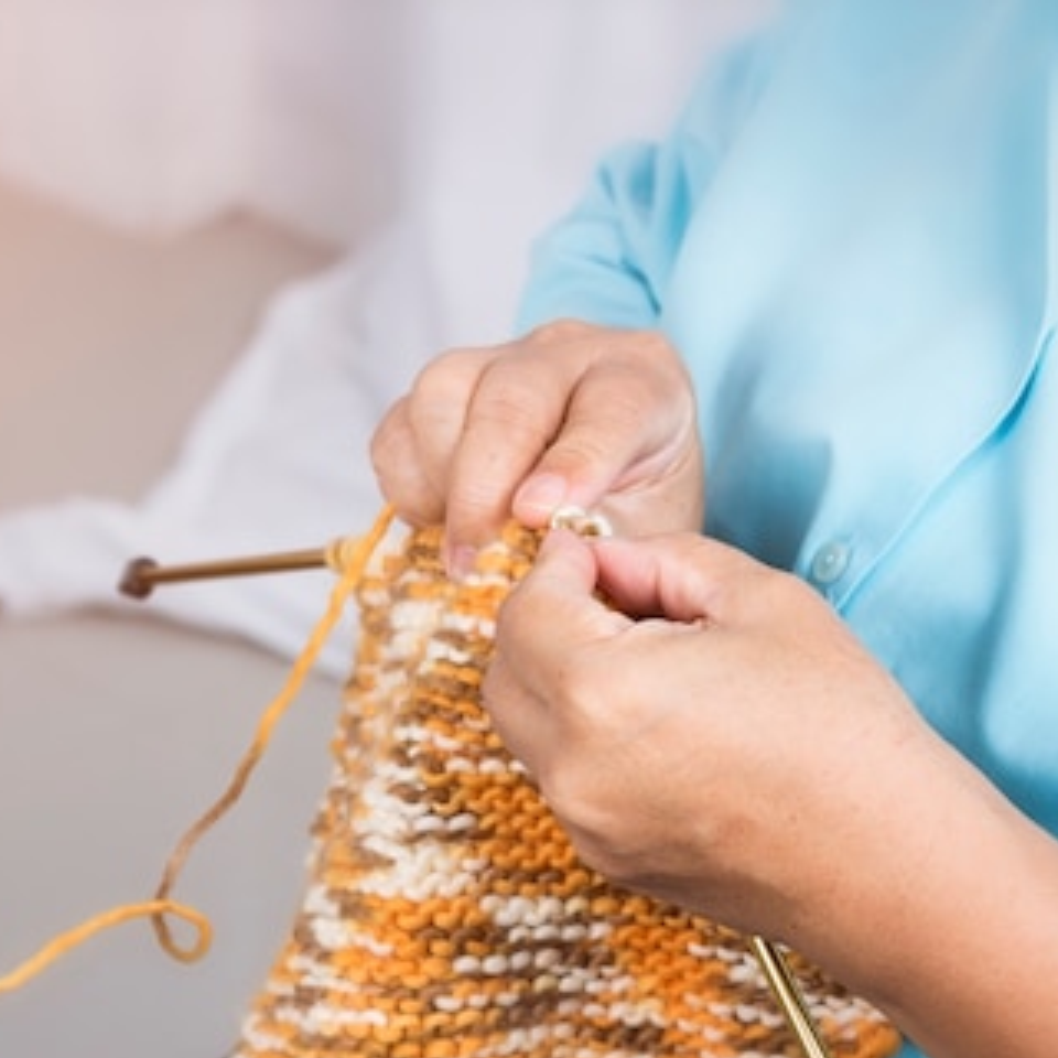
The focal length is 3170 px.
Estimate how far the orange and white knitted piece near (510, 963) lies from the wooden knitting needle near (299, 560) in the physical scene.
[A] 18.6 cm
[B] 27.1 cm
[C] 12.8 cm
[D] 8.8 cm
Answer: [A] 18.6 cm
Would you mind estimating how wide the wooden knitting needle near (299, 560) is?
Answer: 0.7 cm
